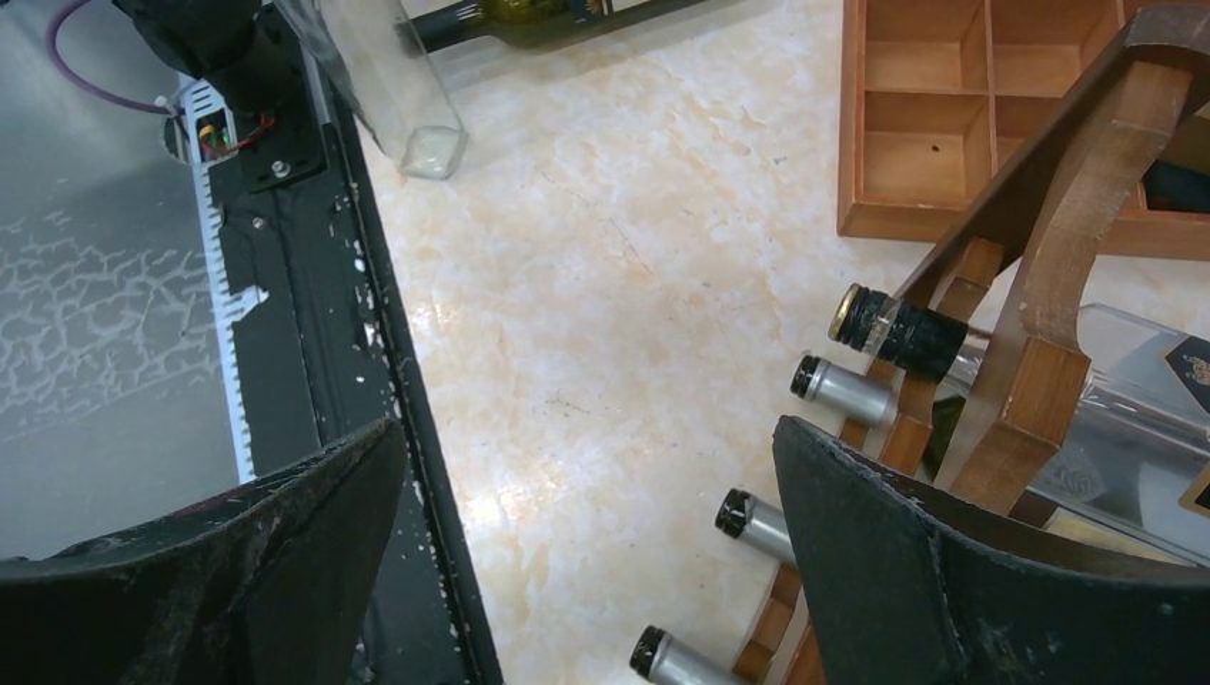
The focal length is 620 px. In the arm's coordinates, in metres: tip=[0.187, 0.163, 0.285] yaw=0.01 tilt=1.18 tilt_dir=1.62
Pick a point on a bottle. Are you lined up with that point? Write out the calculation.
Bottle: at (665, 652)
Going straight down, the gripper lands at: (639, 505)
Error right in the image ≈ 0.015 m
Error up in the image ≈ -0.084 m
Image right, in the arm's axes = (cos(yaw), sin(yaw)) = (cos(0.01), sin(0.01)) = (1.000, 0.010)
Image up, in the arm's axes = (-sin(yaw), cos(yaw)) = (-0.010, 1.000)
Move = error right × image right + error up × image up = 0.015 × (1.000, 0.010) + (-0.084) × (-0.010, 1.000) = (0.016, -0.084) m
Target = tip + move = (0.187, 0.163) + (0.016, -0.084) = (0.203, 0.079) m
Length of the move = √(0.016² + (-0.084)²) = 0.086 m
Lined up (within 0.02 m)? 0.086 ≥ 0.02, so no
